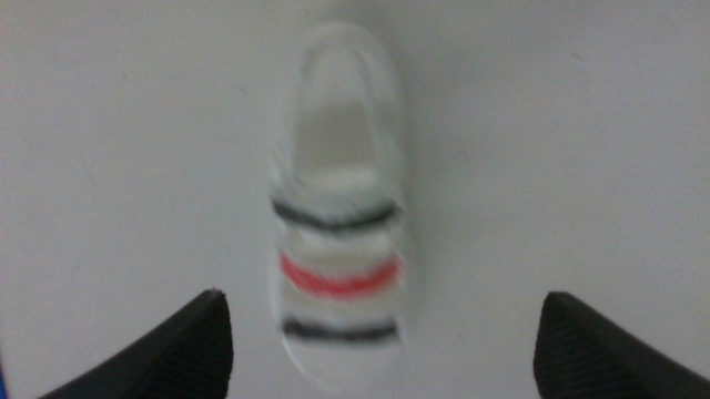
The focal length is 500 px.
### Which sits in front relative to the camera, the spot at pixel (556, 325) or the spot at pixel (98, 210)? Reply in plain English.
The spot at pixel (556, 325) is closest.

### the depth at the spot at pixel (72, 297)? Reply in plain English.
The camera is 20.8 cm from the spot at pixel (72, 297).

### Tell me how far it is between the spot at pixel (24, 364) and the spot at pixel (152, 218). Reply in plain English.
It comes to 8.2 cm.

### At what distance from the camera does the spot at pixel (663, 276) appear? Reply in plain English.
I'd say 20.6 cm.

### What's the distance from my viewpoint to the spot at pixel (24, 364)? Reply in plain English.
The depth is 20.9 cm.

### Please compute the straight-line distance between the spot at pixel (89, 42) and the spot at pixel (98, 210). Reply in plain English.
That's roughly 6.8 cm.

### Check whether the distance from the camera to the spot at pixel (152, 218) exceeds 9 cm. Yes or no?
yes

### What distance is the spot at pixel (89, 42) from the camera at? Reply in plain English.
Maybe 20.3 cm.

